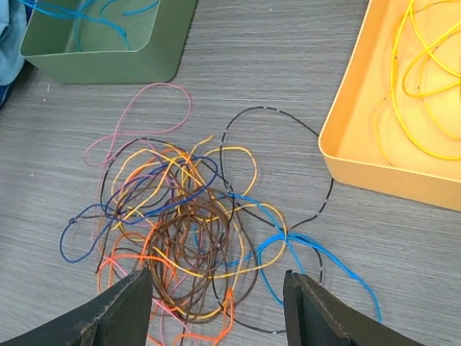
Which side would I find the green tray at pixel column 157, row 31 on relative to my fingers, left or right? Tell me briefly. My answer: left.
Determine if the orange tray at pixel column 361, row 125 is positioned left of the end effector. Return a boolean. false
Would a 20 centimetres advance of the TCP along its approach vector fall short of the green tray at pixel column 157, row 31? Return a boolean. true
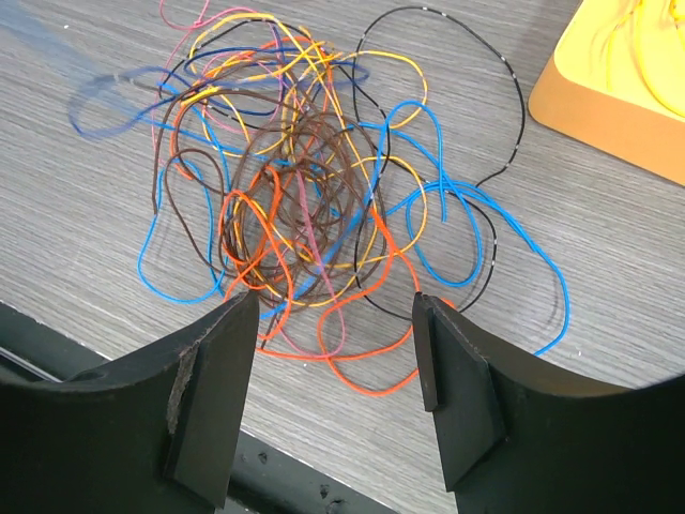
Which side would I find the yellow tray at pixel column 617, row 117 on relative to my fingers, left or right? Tell me briefly. My answer: right.
Would a 7.2 centimetres advance of the TCP along its approach vector fall short of the yellow tray? Return a boolean. true
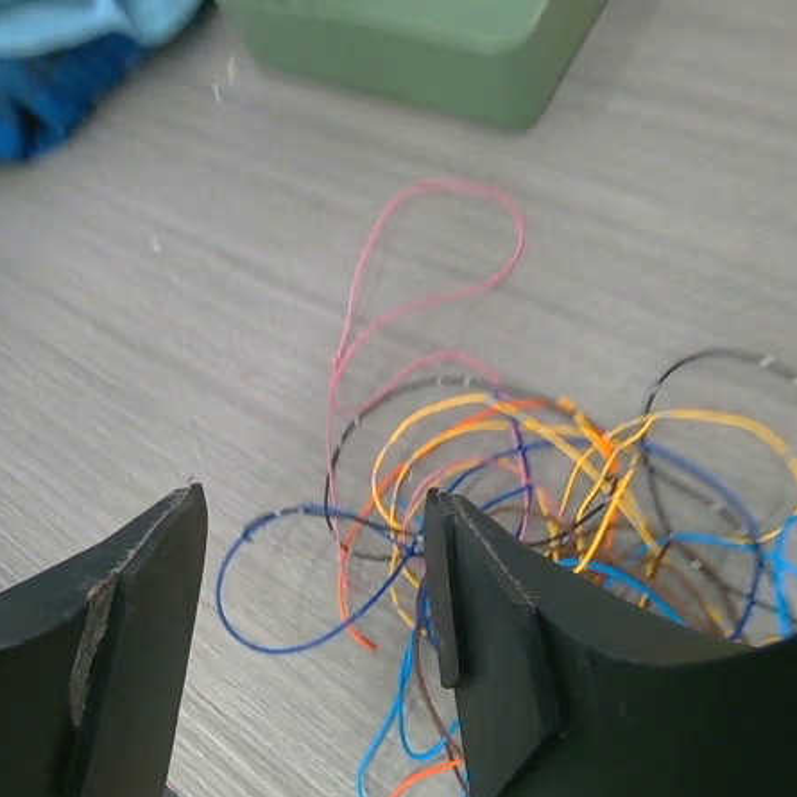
Which side would I find the green tray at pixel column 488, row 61 on relative to my fingers, left or right? Tell me briefly. My answer: right.
Would a 50 centimetres advance of the TCP along its approach vector fall short of the green tray? Return a boolean. false
